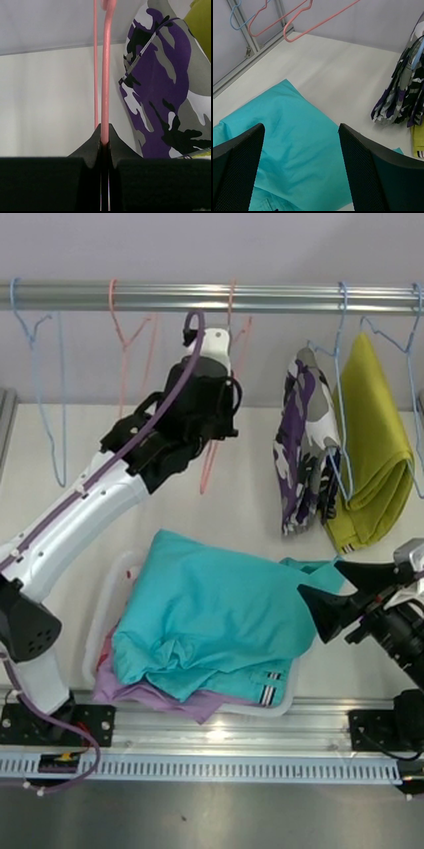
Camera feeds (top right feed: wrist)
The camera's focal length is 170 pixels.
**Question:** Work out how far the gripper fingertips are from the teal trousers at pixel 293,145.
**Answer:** Roughly 233 mm

